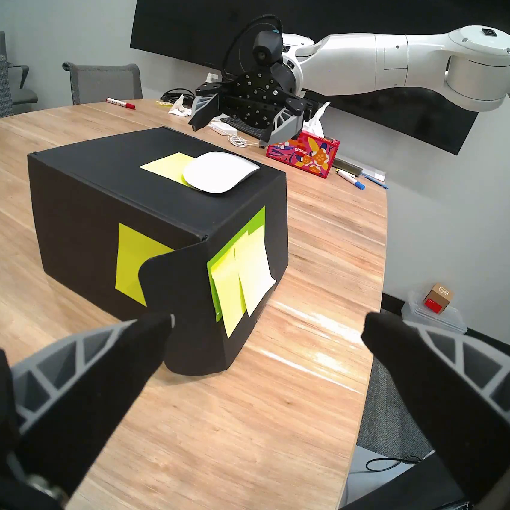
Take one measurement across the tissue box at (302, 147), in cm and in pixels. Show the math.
Actual size ~ 11.9 cm
Endpoints: (295, 167), (308, 133)
Size in pixels = sqrt((308 - 295)**2 + (167 - 133)**2) = 36 px
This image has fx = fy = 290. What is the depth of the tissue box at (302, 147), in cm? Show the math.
Distance from the camera = focal length * actual size / size in pixels = 290 * 11.9 / 36 = 95.9 cm
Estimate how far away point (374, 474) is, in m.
0.864
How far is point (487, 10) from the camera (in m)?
0.857
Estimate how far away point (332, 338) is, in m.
0.385
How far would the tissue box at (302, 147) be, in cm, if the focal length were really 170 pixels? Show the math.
Distance from the camera = focal length * actual size / size in pixels = 170 * 11.9 / 36 = 56.2 cm
